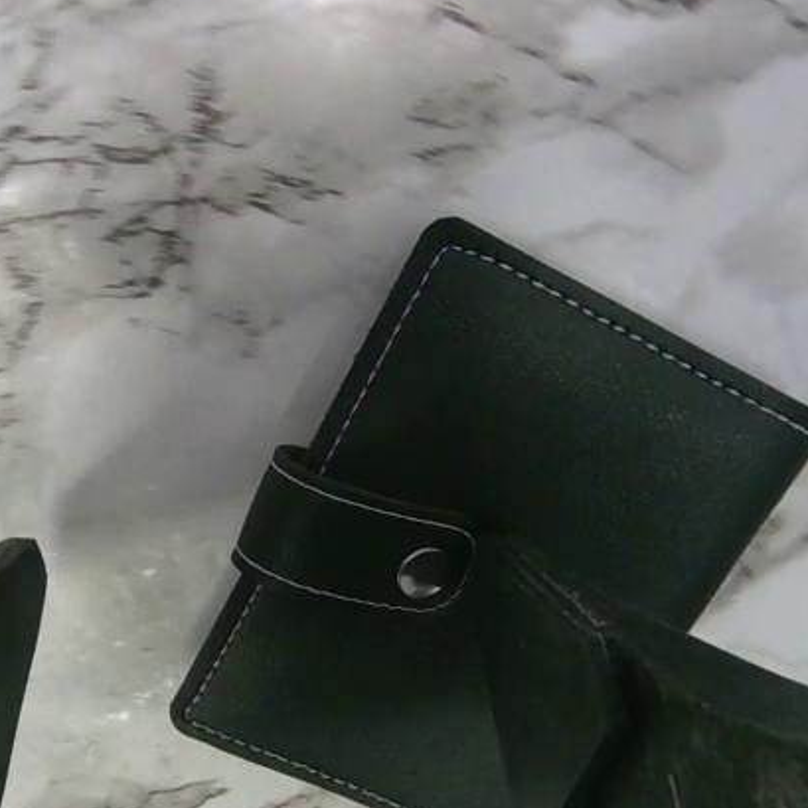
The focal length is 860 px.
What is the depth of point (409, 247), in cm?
14.2
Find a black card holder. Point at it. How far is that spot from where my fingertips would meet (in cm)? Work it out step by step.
Where the fingertips would meet: pixel (257, 554), depth ≈ 14.9 cm
Black card holder: pixel (550, 451), depth ≈ 15.0 cm
Ahead = object depth - fingertip depth = 15.0 - 14.9 = 0.1 cm
Right of the fingertips ≈ 5.1 cm
Down from the fingertips ≈ -1.8 cm
Total distance = √(ahead² + right² + down²) = √(0.1² + 5.1² + (-1.8)²) = 5.4 cm
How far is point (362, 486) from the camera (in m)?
0.15
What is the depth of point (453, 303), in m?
0.14
